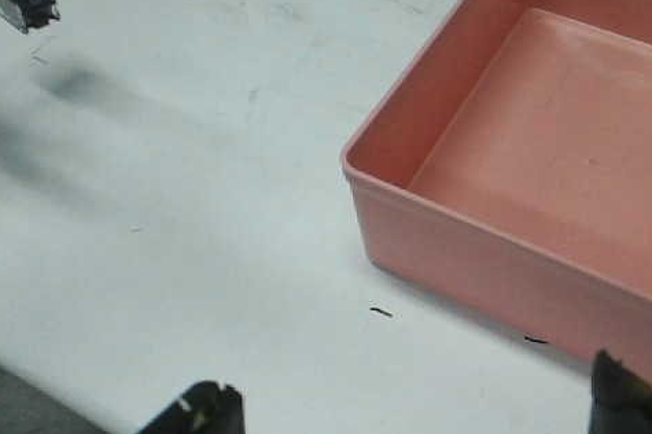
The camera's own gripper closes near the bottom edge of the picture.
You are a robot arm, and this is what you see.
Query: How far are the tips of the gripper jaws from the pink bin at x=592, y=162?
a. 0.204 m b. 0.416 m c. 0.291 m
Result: b
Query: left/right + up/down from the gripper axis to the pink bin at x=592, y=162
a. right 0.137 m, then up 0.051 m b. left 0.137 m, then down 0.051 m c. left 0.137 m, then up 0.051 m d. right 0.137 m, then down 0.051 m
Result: d
